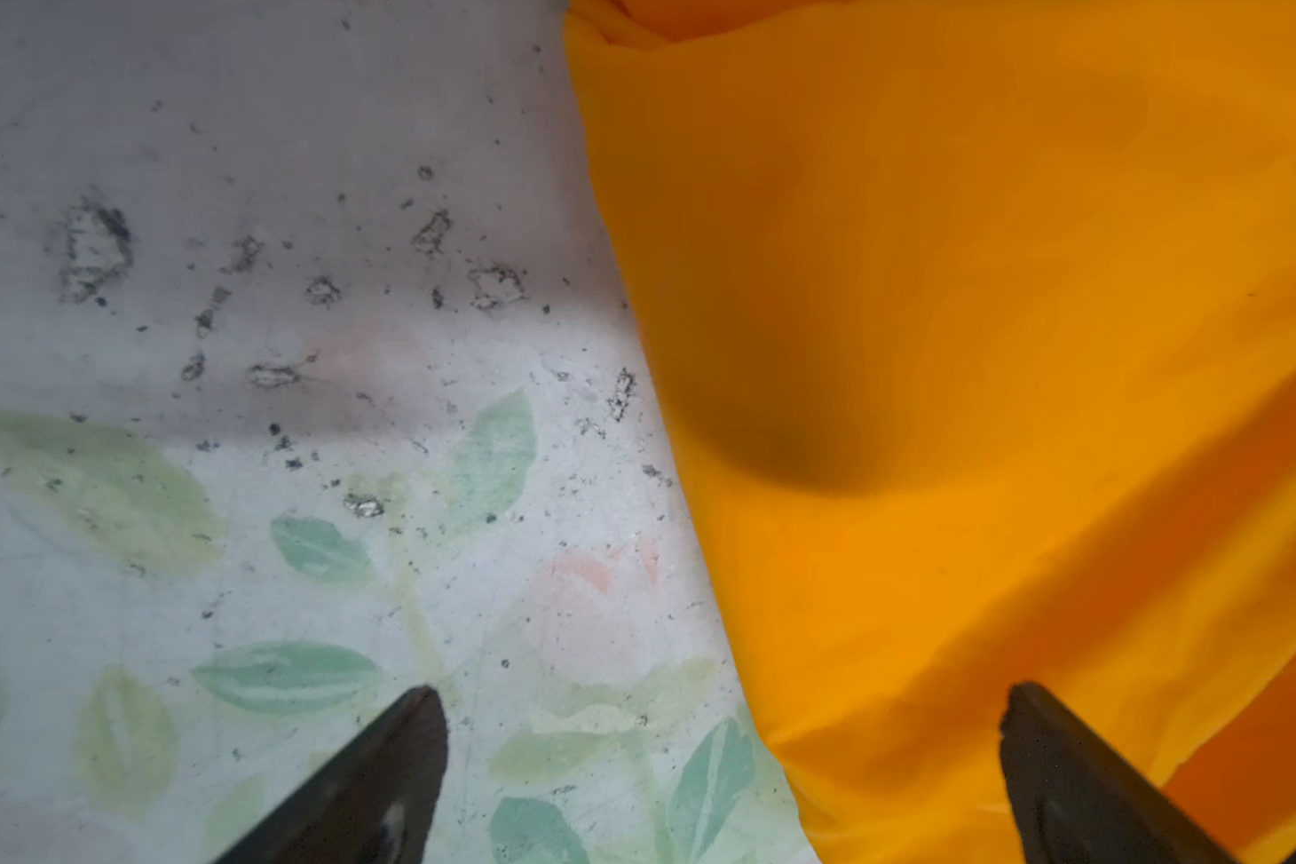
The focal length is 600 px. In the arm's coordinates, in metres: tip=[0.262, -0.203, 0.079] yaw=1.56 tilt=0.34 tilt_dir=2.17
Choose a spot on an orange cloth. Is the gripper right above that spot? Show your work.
Orange cloth: pixel (1049, 333)
Where the gripper would land: (649, 520)
Gap right in the image ≈ 0.062 m
Gap up in the image ≈ 0.055 m
Image right, in the arm's axes = (cos(yaw), sin(yaw)) = (cos(1.56), sin(1.56)) = (0.011, 1.000)
Image up, in the arm's axes = (-sin(yaw), cos(yaw)) = (-1.000, 0.011)
Move = gap right * image right + gap up * image up = 0.062 * (0.011, 1.000) + 0.055 * (-1.000, 0.011) = (-0.054, 0.063) m
Goal = tip + move = (0.262, -0.203) + (-0.054, 0.063) = (0.208, -0.140) m
Distance to move = sqrt((-0.054)^2 + 0.063^2) = 0.083 m
Lined up (within 0.02 m)? 0.083 >= 0.02, so no
